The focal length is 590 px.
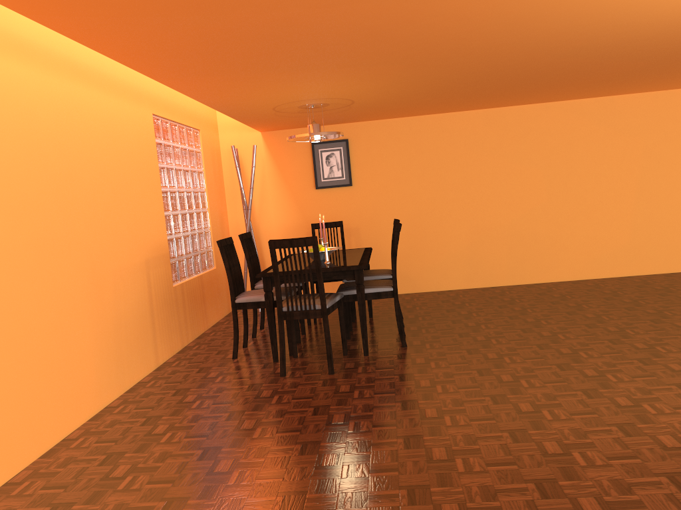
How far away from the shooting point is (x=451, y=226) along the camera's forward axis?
18.8 feet

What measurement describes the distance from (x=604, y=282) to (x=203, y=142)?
3.89 metres

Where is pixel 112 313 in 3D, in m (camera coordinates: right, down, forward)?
(-1.29, 0.33, 3.33)

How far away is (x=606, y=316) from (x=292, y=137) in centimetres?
258

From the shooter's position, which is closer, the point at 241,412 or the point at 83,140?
the point at 241,412

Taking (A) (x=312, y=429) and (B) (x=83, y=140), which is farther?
(B) (x=83, y=140)

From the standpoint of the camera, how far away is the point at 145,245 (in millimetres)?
3872

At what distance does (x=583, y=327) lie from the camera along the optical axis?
3.90m

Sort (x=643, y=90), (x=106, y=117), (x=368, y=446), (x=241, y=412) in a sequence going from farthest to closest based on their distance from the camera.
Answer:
(x=643, y=90)
(x=106, y=117)
(x=241, y=412)
(x=368, y=446)

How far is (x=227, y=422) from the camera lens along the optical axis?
9.09ft

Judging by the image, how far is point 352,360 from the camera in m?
3.62

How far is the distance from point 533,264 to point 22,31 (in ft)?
15.2

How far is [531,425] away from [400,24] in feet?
5.82

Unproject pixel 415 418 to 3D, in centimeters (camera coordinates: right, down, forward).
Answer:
(33, 73, 261)

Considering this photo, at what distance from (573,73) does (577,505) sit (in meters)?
3.21

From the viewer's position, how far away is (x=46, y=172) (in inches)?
111

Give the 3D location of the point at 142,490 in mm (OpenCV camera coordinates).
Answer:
(-727, 866, 2166)

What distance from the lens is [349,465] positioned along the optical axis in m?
2.21

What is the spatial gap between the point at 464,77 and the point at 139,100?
2174 millimetres

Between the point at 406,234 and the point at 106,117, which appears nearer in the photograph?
the point at 106,117

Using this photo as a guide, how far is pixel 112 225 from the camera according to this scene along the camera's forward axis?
3431 millimetres

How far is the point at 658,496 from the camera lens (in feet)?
5.95

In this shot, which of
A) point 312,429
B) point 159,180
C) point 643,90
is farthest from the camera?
point 643,90
